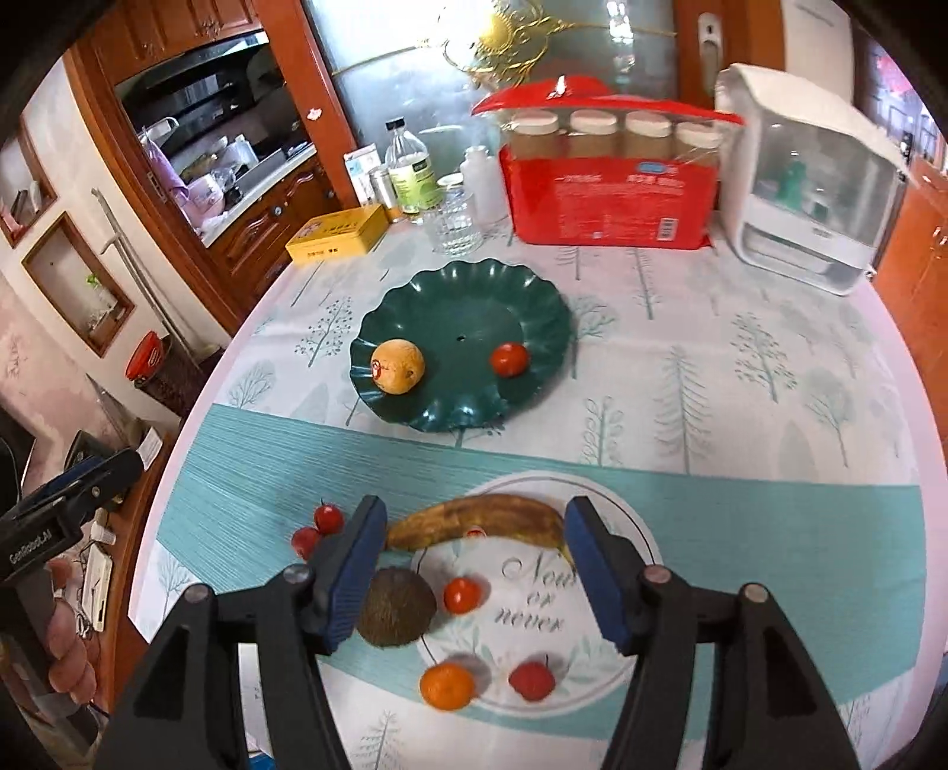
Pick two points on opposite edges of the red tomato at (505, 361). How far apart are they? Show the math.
Real span: about 3.7 cm
Endpoints: (493, 368), (527, 351)
Span in pixels = sqrt((527 - 493)^2 + (368 - 351)^2) = 38 px
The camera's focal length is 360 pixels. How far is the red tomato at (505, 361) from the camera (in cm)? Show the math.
Depth = focal length * real span / span in pixels = 360 * 3.7 / 38 = 35.1 cm
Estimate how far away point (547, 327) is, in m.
0.37
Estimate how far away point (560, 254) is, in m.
0.46
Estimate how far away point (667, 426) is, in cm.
29.9
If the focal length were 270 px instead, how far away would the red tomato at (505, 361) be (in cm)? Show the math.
Depth = focal length * real span / span in pixels = 270 * 3.7 / 38 = 26.3 cm
